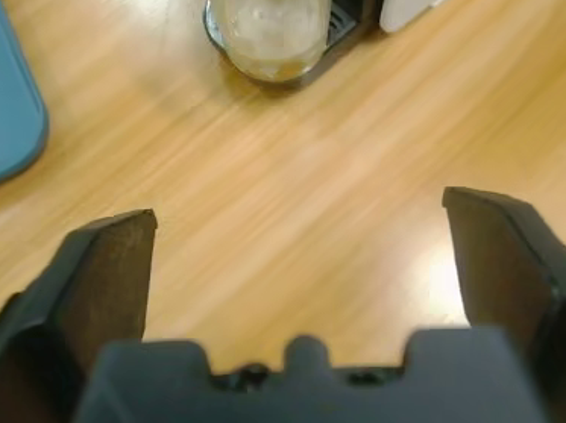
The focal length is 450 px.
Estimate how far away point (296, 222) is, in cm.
27.6
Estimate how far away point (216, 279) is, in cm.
26.6
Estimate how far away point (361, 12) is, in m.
0.277
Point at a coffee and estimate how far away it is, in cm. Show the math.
Location: (272, 31)
Edges: (226, 28), (327, 28)
Apparent size = 327 - 226 = 101 px
Actual size ≈ 5.7 cm
Distance = focal length · actual size / apparent size = 450 · 5.7 / 101 = 25.4 cm
